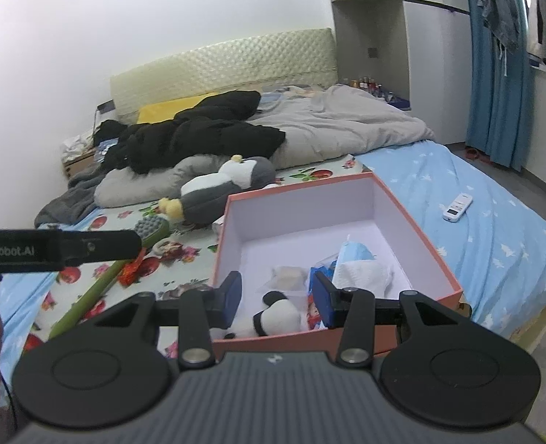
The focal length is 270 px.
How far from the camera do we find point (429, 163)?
2.535 feet

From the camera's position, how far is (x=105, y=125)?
1756 millimetres

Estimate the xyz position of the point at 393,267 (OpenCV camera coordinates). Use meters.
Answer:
(0.222, 0.086, 0.462)

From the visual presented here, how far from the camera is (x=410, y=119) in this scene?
101.3cm

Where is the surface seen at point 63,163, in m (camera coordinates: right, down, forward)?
(-1.665, -0.447, 1.636)

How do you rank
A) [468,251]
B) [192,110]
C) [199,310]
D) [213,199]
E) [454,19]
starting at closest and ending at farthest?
[199,310] → [468,251] → [213,199] → [192,110] → [454,19]

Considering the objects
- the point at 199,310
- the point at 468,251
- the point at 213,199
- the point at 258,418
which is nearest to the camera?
the point at 258,418

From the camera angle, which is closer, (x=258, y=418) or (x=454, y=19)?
(x=258, y=418)

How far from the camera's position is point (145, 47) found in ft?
5.492

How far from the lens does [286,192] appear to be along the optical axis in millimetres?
554

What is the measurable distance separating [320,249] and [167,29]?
2.129 m

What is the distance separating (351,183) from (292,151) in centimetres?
35.9

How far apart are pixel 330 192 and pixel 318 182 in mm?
33

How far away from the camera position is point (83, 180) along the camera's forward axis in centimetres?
107.9

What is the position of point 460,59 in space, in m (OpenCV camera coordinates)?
(1.544, -1.323, 1.525)

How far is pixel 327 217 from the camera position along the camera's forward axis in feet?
1.935

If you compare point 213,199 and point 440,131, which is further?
point 440,131

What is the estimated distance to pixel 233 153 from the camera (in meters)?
0.805

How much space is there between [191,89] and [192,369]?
2181 mm

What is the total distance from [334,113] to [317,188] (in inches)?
27.86

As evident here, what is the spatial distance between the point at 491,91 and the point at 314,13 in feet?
5.354

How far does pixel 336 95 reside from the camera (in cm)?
126.5

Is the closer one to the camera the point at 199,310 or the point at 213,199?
the point at 199,310
